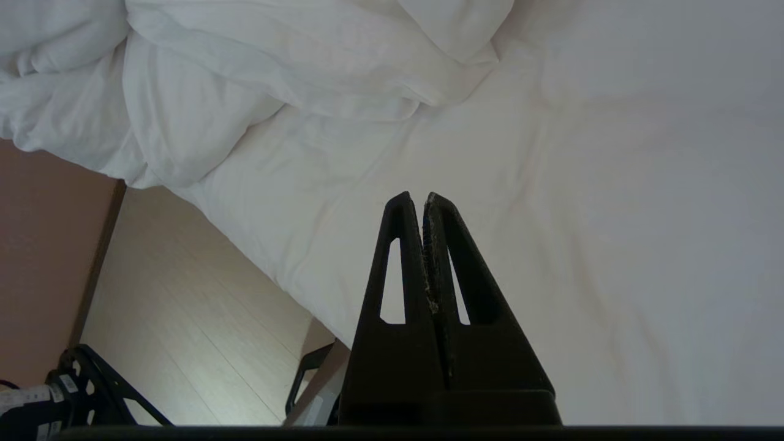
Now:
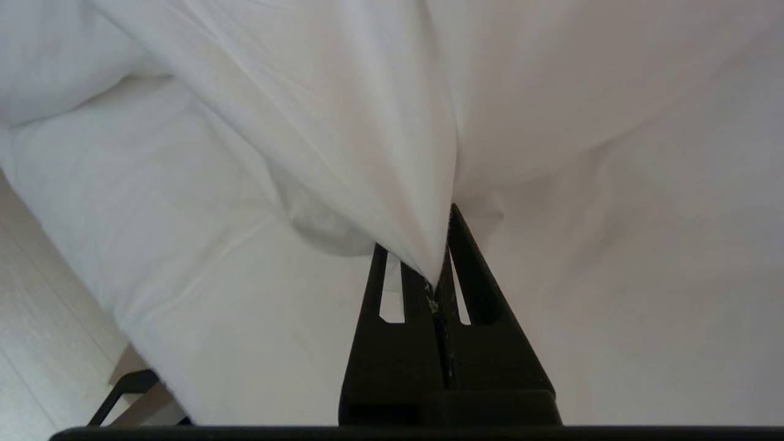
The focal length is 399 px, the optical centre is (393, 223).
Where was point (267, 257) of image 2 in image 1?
[353, 213]
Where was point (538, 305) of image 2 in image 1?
[533, 192]
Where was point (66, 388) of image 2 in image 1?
[271, 381]
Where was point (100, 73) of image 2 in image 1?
[236, 128]
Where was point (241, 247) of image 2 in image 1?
[336, 211]
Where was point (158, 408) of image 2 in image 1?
[331, 375]
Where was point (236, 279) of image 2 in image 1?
[339, 233]
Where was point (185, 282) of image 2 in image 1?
[310, 244]
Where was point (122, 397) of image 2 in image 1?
[304, 376]
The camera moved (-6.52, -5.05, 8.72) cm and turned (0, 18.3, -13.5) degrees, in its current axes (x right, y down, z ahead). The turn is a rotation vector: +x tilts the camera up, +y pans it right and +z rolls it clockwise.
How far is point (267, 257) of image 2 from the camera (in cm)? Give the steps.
Match in image 1: (353, 213)
Lens distortion: small
Without the rotation = (353, 213) rotated by (0, -18.3, 13.5) degrees = (220, 186)
Parallax in y = 186 − 257 = -71 px
Pixels from centre = 186 − 223 = -37 px
Depth = (focal length × move down − pixels from centre × move ahead) / parallax = (399 × (-5.05) − (-37) × 8.72) / (-71) = (-2014.95 − (-322.64)) / (-71) = -1692.31 / (-71) = 23.8 cm
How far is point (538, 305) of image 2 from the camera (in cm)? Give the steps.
Match in image 1: (533, 192)
Lens distortion: small
Without the rotation = (533, 192) rotated by (0, -18.3, 13.5) degrees = (404, 211)
Parallax in x = 404 − 538 = -134 px
Pixels from centre = 404 − 393 = 11 px
Depth = (focal length × move right − pixels from centre × move ahead) / parallax = (399 × (-6.52) − 11 × 8.72) / (-134) = (-2601.48 − 95.92) / (-134) = -2697.4 / (-134) = 20.1 cm
